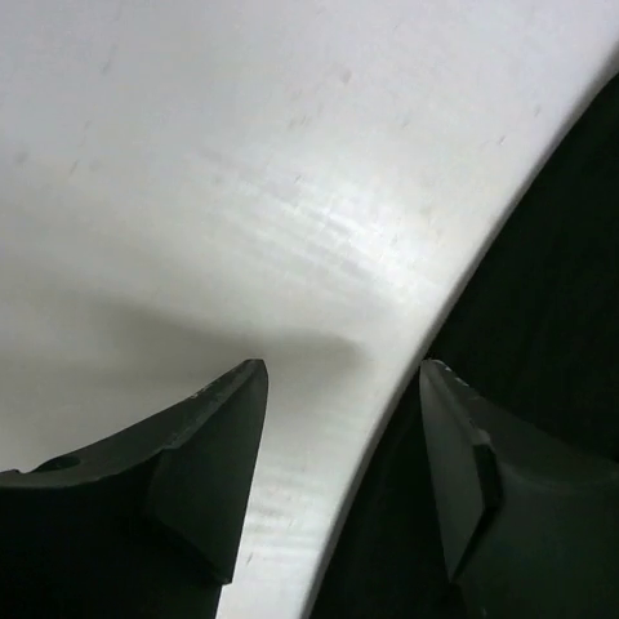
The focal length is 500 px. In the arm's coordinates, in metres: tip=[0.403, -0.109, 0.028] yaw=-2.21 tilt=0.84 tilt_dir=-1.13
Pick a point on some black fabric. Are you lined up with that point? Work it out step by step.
Black fabric: at (614, 319)
Where the gripper would land if it went straight down: (320, 361)
Gap right in the picture ≈ 0.136 m
Gap up in the picture ≈ 0.004 m
Picture right, in the arm's axes = (cos(yaw), sin(yaw)) = (cos(-2.21), sin(-2.21)) = (-0.597, -0.803)
Picture up, in the arm's axes = (-sin(yaw), cos(yaw)) = (0.803, -0.597)
Move = gap right · picture right + gap up · picture up = 0.136 · (-0.597, -0.803) + 0.004 · (0.803, -0.597) = (-0.078, -0.112) m
Goal = tip + move = (0.403, -0.109) + (-0.078, -0.112) = (0.325, -0.221) m
Length of the move = √((-0.078)² + (-0.112)²) = 0.136 m
Lined up (within 0.02 m)? 0.136 ≥ 0.02, so no
